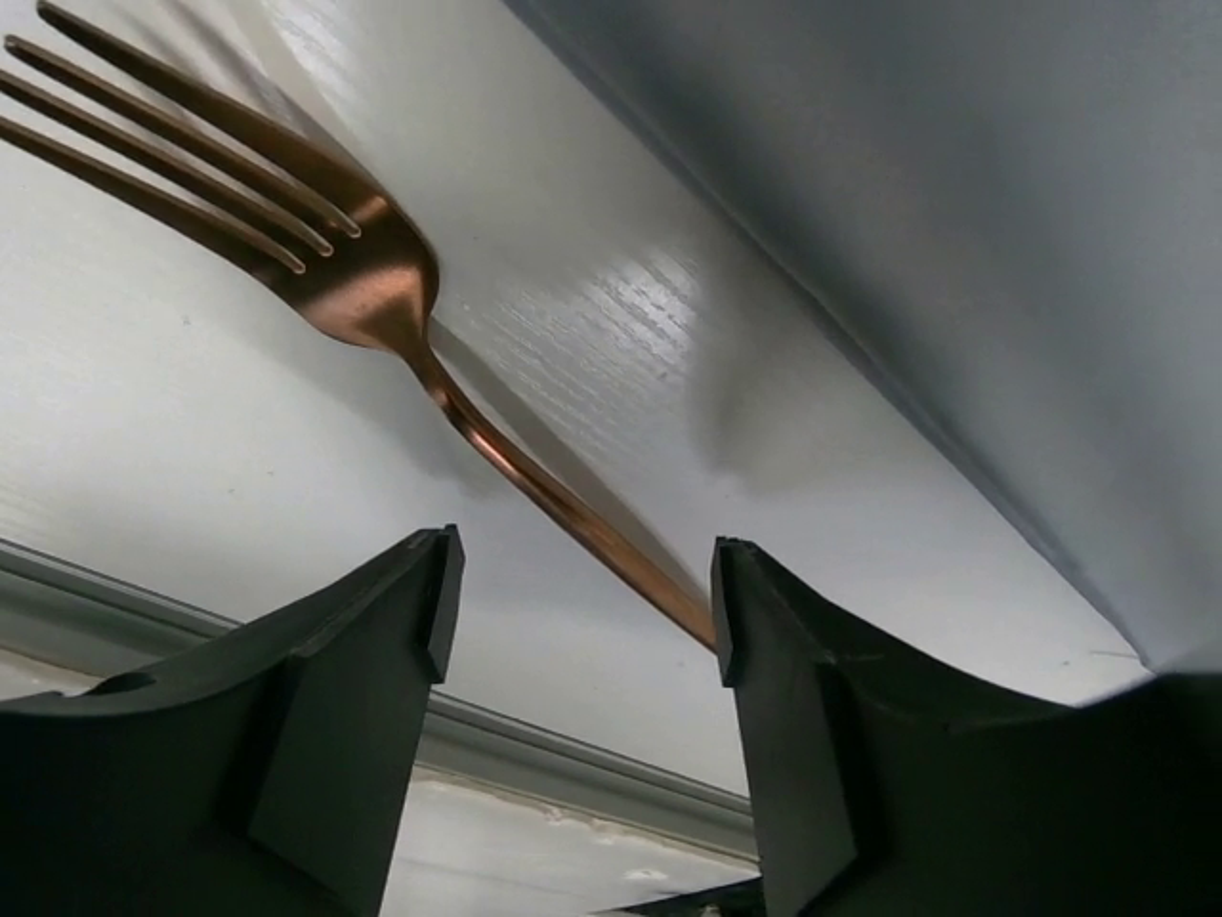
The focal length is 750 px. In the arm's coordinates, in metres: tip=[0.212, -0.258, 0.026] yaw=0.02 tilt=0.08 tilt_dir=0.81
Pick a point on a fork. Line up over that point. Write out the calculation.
Fork: pixel (316, 230)
Where the gripper would land: (579, 498)
Offset right in the picture ≈ -0.038 m
Offset up in the picture ≈ 0.063 m
Picture right, in the arm's axes = (cos(yaw), sin(yaw)) = (cos(0.02), sin(0.02)) = (1.000, 0.020)
Picture up, in the arm's axes = (-sin(yaw), cos(yaw)) = (-0.020, 1.000)
Move = offset right × picture right + offset up × picture up = -0.038 × (1.000, 0.020) + 0.063 × (-0.020, 1.000) = (-0.039, 0.062) m
Target = tip + move = (0.212, -0.258) + (-0.039, 0.062) = (0.173, -0.196) m
Distance to move = √((-0.039)² + 0.062²) = 0.073 m
Lined up already (within 0.02 m)? 0.073 ≥ 0.02, so no
